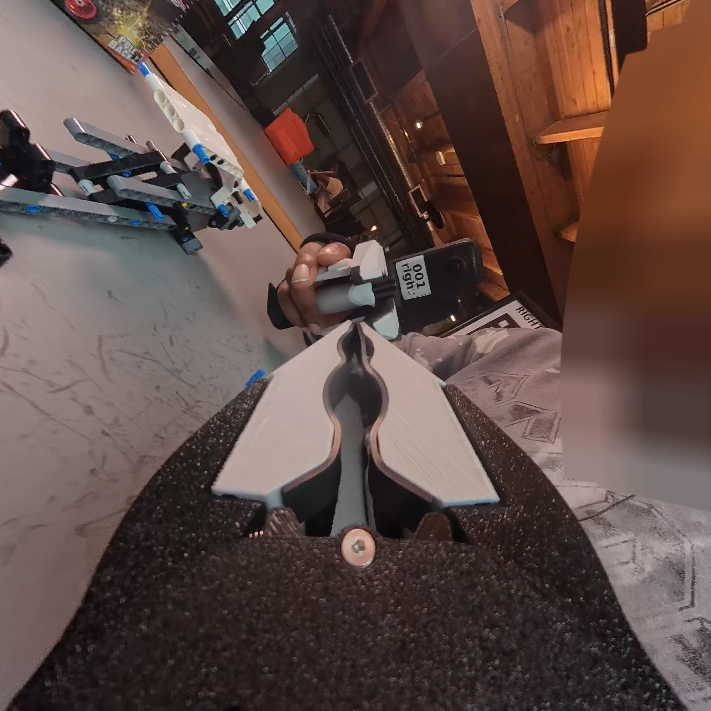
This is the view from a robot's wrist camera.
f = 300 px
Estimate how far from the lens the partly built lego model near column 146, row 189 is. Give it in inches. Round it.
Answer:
about 7 inches
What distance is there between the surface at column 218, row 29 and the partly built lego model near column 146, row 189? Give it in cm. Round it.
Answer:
about 469 centimeters
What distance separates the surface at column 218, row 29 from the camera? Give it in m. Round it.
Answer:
about 3.16 meters
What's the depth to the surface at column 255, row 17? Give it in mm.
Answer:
about 3796 millimeters
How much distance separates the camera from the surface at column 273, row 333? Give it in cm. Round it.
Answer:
about 33 centimeters
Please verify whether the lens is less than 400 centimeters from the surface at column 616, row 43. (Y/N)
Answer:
Y
